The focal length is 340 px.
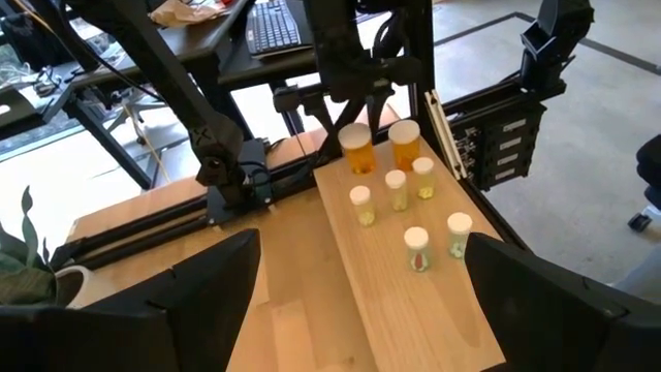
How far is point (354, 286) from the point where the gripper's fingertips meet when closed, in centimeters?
32.6

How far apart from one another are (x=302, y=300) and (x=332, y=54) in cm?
32.8

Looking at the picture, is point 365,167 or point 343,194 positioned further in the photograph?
point 343,194

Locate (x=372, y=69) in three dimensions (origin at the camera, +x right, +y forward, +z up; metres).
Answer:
(0.045, 0.385, 0.138)

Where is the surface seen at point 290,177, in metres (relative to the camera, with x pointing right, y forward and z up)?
(-0.081, 0.634, 0.023)

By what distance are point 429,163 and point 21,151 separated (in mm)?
4136

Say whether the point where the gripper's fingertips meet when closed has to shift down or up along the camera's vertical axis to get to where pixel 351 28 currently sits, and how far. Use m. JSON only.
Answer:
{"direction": "up", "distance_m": 0.201}

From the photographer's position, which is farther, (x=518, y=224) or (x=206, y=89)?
(x=518, y=224)

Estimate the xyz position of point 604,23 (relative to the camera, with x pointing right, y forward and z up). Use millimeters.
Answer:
(1837, 2240, 1125)

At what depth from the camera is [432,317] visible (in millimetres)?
370

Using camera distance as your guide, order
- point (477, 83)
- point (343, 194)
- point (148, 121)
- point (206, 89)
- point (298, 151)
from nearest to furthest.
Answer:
point (343, 194) → point (298, 151) → point (206, 89) → point (477, 83) → point (148, 121)

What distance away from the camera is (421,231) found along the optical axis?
37.6 cm

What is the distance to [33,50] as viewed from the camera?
1.926 meters

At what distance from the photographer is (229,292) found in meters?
0.084

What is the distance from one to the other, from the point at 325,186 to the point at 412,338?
0.274 metres

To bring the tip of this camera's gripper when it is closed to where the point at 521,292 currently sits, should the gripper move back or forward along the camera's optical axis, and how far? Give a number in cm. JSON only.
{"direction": "back", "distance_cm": 3.1}

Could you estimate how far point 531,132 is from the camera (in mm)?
656

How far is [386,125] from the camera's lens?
64.9cm

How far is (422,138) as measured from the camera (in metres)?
0.541

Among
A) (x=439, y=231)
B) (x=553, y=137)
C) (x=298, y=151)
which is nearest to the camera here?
(x=439, y=231)

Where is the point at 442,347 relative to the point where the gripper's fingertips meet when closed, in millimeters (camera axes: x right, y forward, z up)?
(104, 237, -146)

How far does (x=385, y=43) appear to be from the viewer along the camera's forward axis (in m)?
0.455

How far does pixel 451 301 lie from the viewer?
376 millimetres

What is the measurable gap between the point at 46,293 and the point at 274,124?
5.809ft

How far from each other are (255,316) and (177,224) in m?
0.274

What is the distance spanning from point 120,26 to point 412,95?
1.386ft

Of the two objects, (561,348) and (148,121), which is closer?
(561,348)
